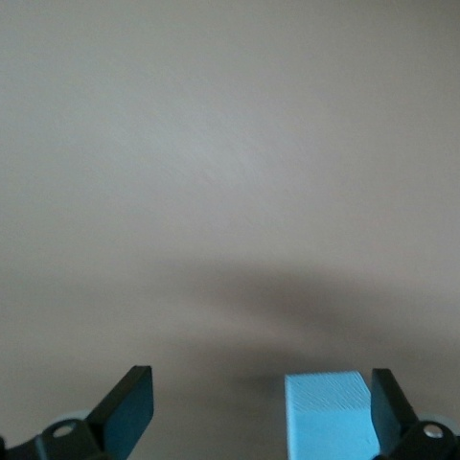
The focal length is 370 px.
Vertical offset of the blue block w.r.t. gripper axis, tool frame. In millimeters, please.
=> 46 millimetres down
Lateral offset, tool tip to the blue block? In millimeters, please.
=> 35 millimetres right
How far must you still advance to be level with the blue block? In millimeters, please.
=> Around 56 millimetres
